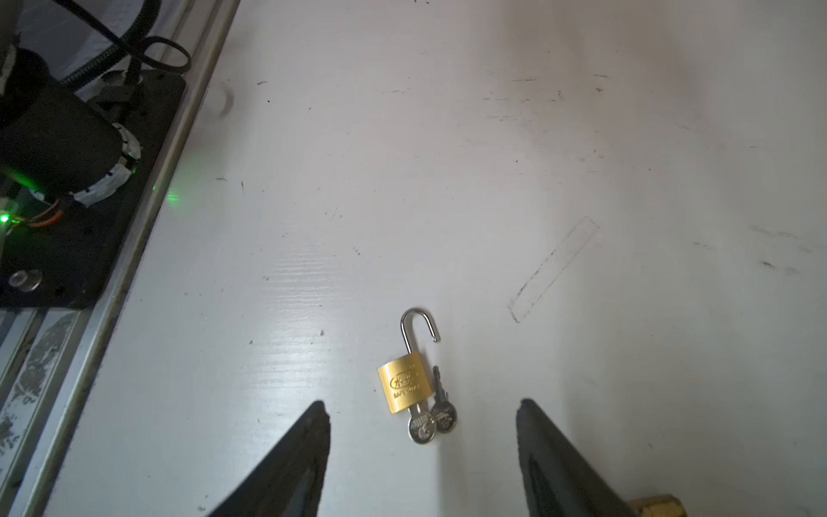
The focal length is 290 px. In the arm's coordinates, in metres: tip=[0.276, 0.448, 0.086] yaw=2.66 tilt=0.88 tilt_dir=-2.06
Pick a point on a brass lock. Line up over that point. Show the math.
Brass lock: at (403, 378)
Where the gripper would land: (420, 404)
Gap right in the image ≈ -0.009 m
Gap up in the image ≈ 0.013 m
Image right, in the arm's axes = (cos(yaw), sin(yaw)) = (cos(2.66), sin(2.66)) = (-0.886, 0.463)
Image up, in the arm's axes = (-sin(yaw), cos(yaw)) = (-0.463, -0.886)
Move = gap right * image right + gap up * image up = -0.009 * (-0.886, 0.463) + 0.013 * (-0.463, -0.886) = (0.002, -0.016) m
Goal = tip + move = (0.276, 0.448) + (0.002, -0.016) = (0.278, 0.432) m
Length of the move = sqrt(0.002^2 + (-0.016)^2) = 0.016 m
Already lined up (within 0.02 m)? 0.016 < 0.02, so yes
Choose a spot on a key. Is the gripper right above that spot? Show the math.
Key: at (420, 424)
Where the gripper would land: (420, 404)
Gap right in the image ≈ 0.000 m
Gap up in the image ≈ -0.009 m
Image right, in the arm's axes = (cos(yaw), sin(yaw)) = (cos(2.66), sin(2.66)) = (-0.886, 0.463)
Image up, in the arm's axes = (-sin(yaw), cos(yaw)) = (-0.463, -0.886)
Move = gap right * image right + gap up * image up = 0.000 * (-0.886, 0.463) + (-0.009) * (-0.463, -0.886) = (0.004, 0.008) m
Goal = tip + move = (0.276, 0.448) + (0.004, 0.008) = (0.280, 0.456) m
Length of the move = sqrt(0.004^2 + 0.008^2) = 0.009 m
Lined up (within 0.02 m)? 0.009 < 0.02, so yes
